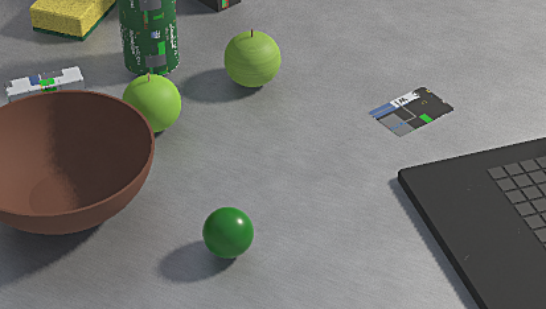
Q1. depth of the card near x=411, y=111
Use centimetres.
A1. approximately 103.6 centimetres

Q2. Estimate how far from the lens the ball near x=228, y=233 is. Use centimetres.
A2. approximately 82.8 centimetres

Q3. Quick check: how far is the bowl near x=57, y=160 from the spot at pixel x=148, y=167 (centimetres)?
A3. approximately 14.3 centimetres

Q4. What margin of depth does the spot at pixel x=492, y=130 have over the spot at pixel x=148, y=167 (centimetres)?
A4. approximately 15.0 centimetres

Q5. Measure the card near x=411, y=111 to the spot at pixel x=398, y=89, straight line. Use centimetres.
A5. approximately 4.5 centimetres

Q6. Looking at this photo, what's the depth of the bowl near x=57, y=160 (centimetres)?
A6. approximately 95.4 centimetres

Q7. Quick one: depth of the spot at pixel x=439, y=99 (centimetres)?
A7. approximately 105.3 centimetres

